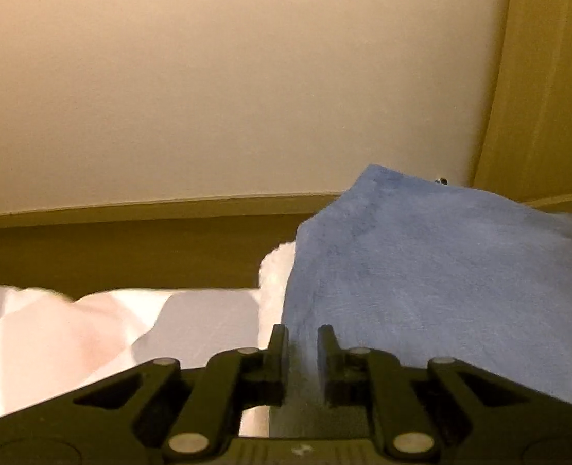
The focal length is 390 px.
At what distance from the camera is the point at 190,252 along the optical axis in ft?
4.157

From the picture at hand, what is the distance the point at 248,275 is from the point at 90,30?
2.993 ft

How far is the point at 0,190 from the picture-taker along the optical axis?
4.232ft

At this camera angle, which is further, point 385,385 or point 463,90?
point 463,90

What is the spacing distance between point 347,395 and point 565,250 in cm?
23.1

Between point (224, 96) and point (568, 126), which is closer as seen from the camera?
point (568, 126)

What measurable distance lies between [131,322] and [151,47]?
962 millimetres

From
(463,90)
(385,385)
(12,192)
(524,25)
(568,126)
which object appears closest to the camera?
(385,385)

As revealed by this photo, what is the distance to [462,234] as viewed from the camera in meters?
0.241

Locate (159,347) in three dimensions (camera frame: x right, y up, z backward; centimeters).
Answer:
(-9.9, -8.8, -27.8)

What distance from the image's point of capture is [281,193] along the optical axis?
133.7 centimetres

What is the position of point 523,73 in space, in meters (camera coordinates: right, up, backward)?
(0.563, 0.384, -0.734)

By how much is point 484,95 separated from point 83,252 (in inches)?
59.08

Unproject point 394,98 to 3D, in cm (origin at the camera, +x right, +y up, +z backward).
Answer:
(32.8, 41.1, -108.9)

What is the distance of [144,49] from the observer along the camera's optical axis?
38.69 inches

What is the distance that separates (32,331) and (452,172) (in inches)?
52.03

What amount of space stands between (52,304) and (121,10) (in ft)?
3.161

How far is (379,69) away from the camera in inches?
40.48

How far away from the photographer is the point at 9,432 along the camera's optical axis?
4.9 cm

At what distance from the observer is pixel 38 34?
2.963 ft

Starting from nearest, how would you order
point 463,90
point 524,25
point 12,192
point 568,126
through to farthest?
point 524,25 → point 568,126 → point 463,90 → point 12,192

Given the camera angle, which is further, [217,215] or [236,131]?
[217,215]

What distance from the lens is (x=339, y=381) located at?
9.7 centimetres
